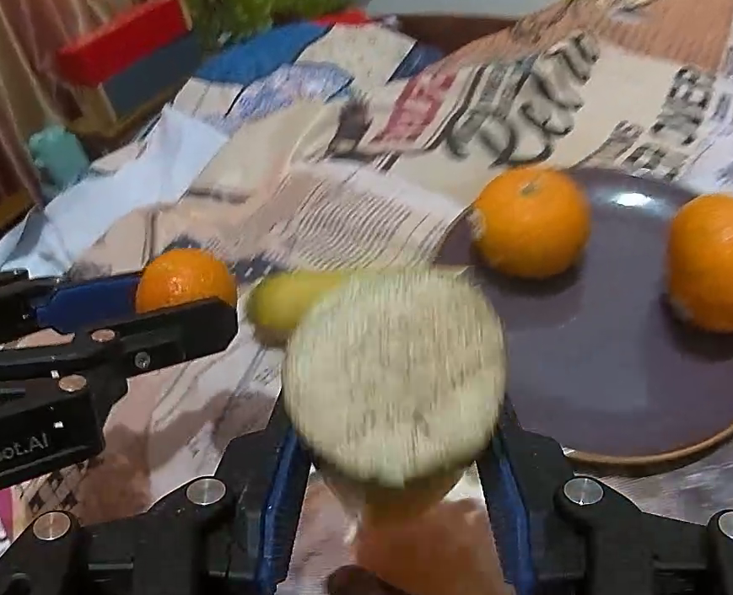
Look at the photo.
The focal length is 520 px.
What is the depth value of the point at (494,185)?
That's 26.3 cm.
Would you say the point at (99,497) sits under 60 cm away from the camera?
yes
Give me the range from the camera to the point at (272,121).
That's 44.9 cm.
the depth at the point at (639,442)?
19.0 cm or so.
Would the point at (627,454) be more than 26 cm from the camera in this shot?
no
